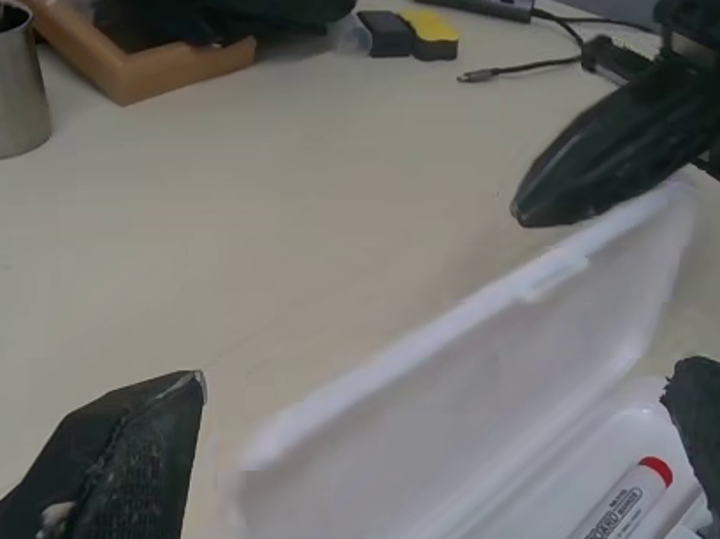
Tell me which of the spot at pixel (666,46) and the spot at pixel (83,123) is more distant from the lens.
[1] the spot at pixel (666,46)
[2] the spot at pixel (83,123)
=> [2] the spot at pixel (83,123)
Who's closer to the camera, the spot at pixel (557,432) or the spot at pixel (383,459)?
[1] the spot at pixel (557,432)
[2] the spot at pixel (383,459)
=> [2] the spot at pixel (383,459)
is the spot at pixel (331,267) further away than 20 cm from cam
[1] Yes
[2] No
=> [1] Yes
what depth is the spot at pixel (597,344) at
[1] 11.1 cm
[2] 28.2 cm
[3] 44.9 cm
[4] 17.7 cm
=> [2] 28.2 cm
